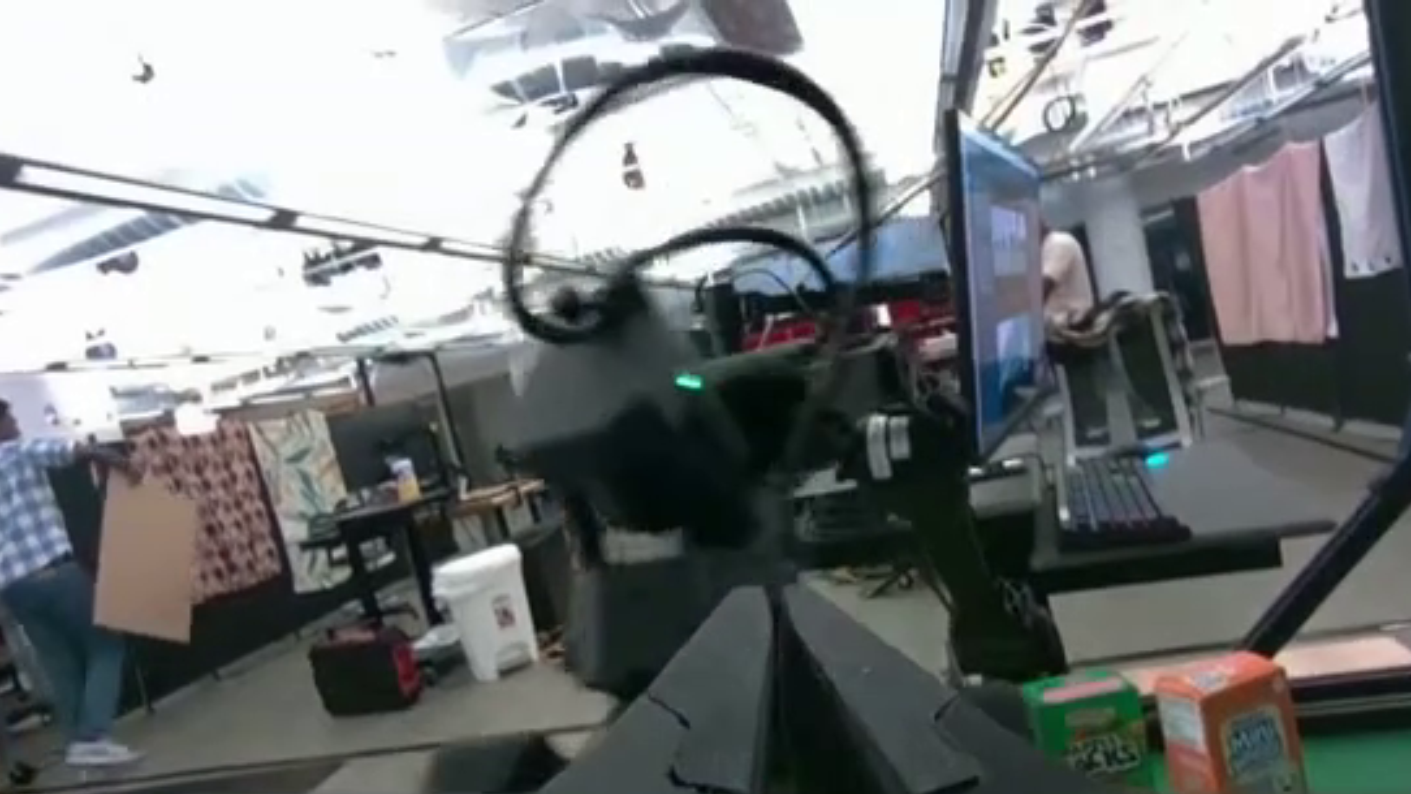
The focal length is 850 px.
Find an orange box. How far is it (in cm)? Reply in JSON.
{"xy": [1224, 698], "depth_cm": 56.0}
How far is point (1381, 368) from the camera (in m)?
4.17
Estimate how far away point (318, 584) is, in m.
5.68
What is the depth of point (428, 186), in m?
4.76
